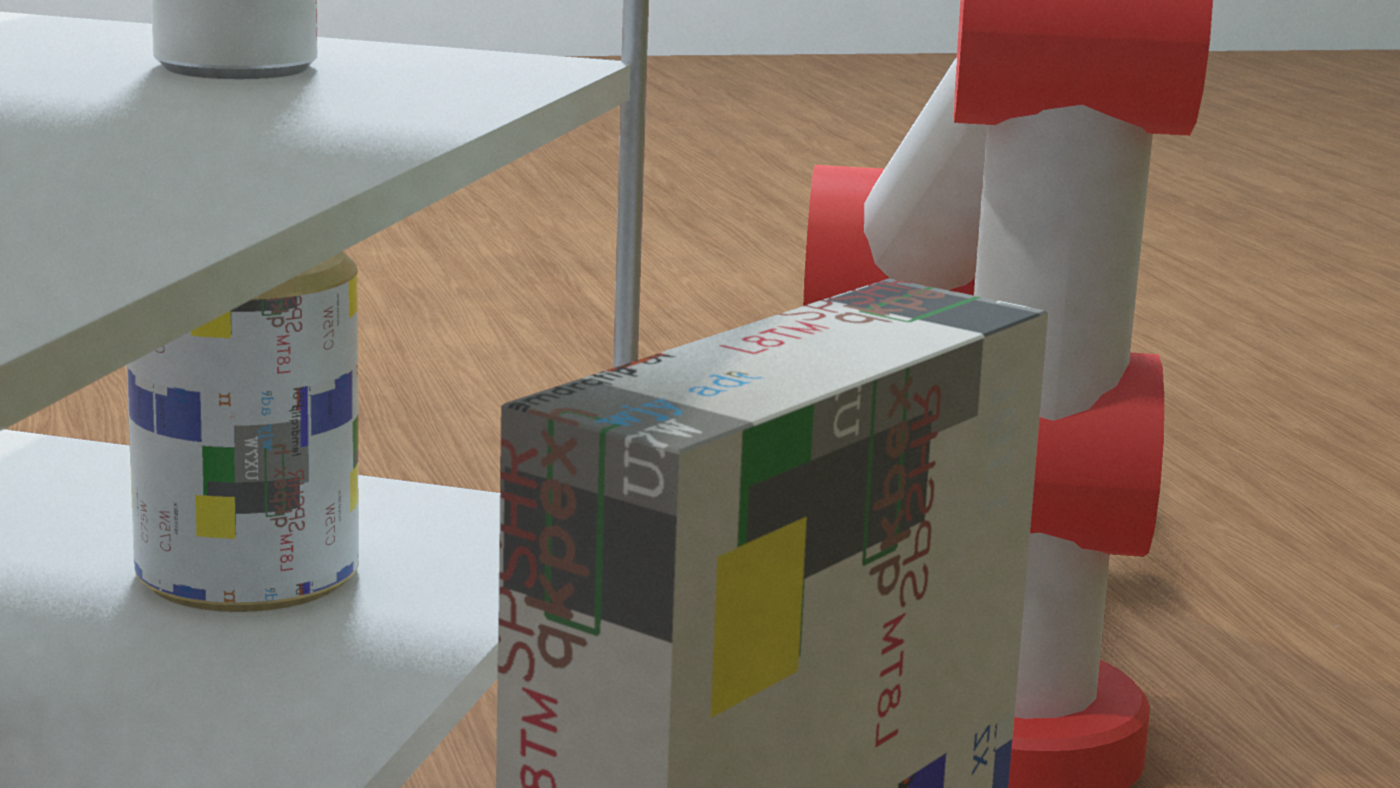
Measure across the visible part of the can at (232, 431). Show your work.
Physical span ≈ 7.2 cm
Edge pixels: (129, 432), (357, 431)
Span in the image = √((357 − 129)² + (432 − 431)²) = 228 px
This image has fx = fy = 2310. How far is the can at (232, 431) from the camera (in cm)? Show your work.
Distance from the camera = focal length × physical span / span in the image = 2310 × 7.2 / 228 = 72.9 cm
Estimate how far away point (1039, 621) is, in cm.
101.6
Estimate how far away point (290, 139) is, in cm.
64.6
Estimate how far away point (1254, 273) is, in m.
2.02
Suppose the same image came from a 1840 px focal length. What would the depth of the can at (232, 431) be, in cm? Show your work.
Distance from the camera = focal length × physical span / span in the image = 1840 × 7.2 / 228 = 58.1 cm
